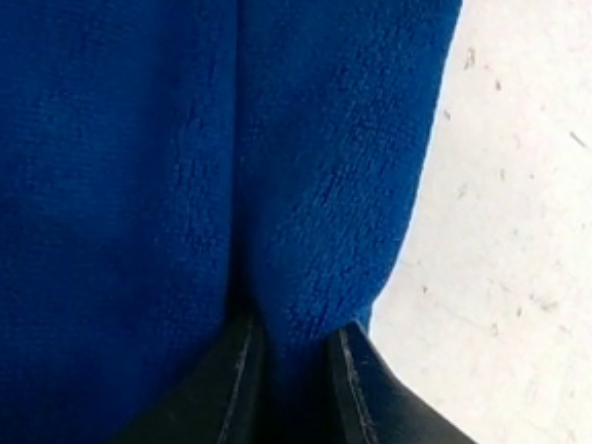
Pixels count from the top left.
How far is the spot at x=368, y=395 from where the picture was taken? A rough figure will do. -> 10 cm
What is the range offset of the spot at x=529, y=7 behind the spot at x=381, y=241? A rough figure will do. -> 11 cm
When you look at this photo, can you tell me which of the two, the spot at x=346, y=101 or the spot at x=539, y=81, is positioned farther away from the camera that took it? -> The spot at x=539, y=81
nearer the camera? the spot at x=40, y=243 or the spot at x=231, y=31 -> The spot at x=40, y=243
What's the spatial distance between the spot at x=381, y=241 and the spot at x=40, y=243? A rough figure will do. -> 6 cm
